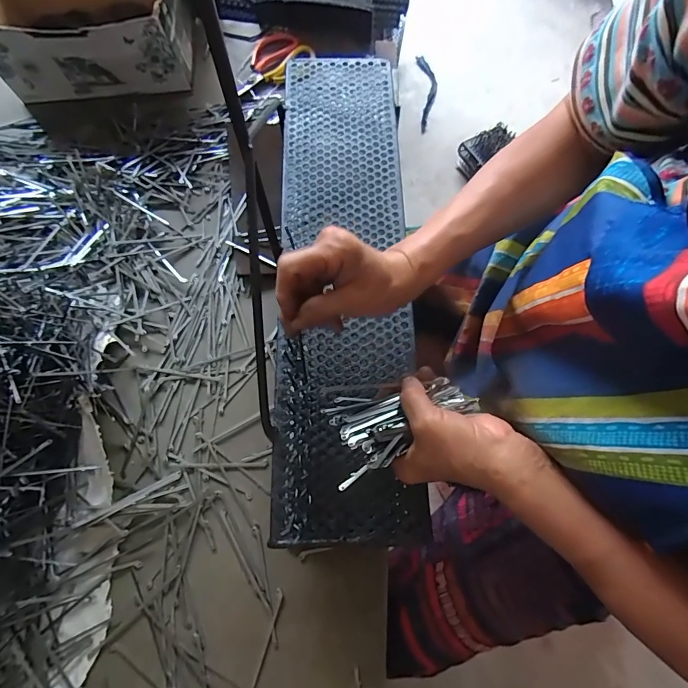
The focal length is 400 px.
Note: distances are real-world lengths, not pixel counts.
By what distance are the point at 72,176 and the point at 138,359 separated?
0.990 ft

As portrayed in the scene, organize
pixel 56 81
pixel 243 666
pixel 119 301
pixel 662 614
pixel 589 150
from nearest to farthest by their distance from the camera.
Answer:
pixel 662 614 < pixel 589 150 < pixel 243 666 < pixel 119 301 < pixel 56 81

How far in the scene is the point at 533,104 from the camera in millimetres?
1411

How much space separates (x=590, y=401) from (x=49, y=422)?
50.2 centimetres

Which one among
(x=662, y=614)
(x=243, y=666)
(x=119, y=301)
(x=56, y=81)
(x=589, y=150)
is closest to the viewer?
(x=662, y=614)

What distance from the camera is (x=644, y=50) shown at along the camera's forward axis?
0.247 metres

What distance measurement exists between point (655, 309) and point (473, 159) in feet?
4.004

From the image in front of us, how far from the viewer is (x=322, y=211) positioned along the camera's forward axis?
47.9 centimetres

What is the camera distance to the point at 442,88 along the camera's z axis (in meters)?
1.411

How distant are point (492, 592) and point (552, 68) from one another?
1722mm

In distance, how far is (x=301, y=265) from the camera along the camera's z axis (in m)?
0.290

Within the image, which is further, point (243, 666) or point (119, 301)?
point (119, 301)

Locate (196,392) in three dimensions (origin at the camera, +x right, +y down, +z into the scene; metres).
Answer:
(-0.180, 0.059, 0.492)

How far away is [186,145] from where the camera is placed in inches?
23.96

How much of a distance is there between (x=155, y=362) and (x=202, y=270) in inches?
5.45

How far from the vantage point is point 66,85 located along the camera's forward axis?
63.4cm

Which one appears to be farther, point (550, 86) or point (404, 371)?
point (550, 86)

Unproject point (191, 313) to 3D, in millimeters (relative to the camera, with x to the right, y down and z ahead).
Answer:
(-200, -40, 529)

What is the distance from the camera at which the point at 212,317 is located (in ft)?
1.727

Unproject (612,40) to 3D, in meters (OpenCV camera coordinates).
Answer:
(0.190, -0.214, 0.286)

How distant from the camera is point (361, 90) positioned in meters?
0.545

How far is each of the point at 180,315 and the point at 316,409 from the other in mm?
248

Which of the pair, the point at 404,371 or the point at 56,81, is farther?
the point at 56,81
